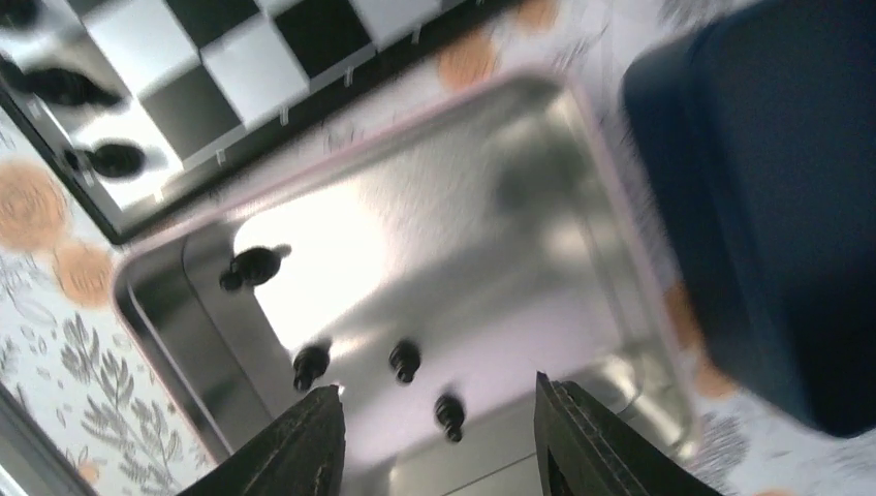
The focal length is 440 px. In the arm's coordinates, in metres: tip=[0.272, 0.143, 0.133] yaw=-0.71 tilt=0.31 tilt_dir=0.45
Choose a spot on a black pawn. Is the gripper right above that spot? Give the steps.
Black pawn: at (448, 405)
Where the gripper would land: (419, 282)
Error right in the picture ≈ 0.014 m
Error up in the picture ≈ -0.065 m
Picture right, in the arm's axes = (cos(yaw), sin(yaw)) = (cos(-0.71), sin(-0.71)) = (0.758, -0.652)
Picture up, in the arm's axes = (-sin(yaw), cos(yaw)) = (0.652, 0.758)
Move = error right × picture right + error up × picture up = 0.014 × (0.758, -0.652) + (-0.065) × (0.652, 0.758) = (-0.032, -0.058) m
Target = tip + move = (0.272, 0.143) + (-0.032, -0.058) = (0.240, 0.085) m
Distance to move = √((-0.032)² + (-0.058)²) = 0.066 m
Lined up (within 0.02 m)? 0.066 ≥ 0.02, so no
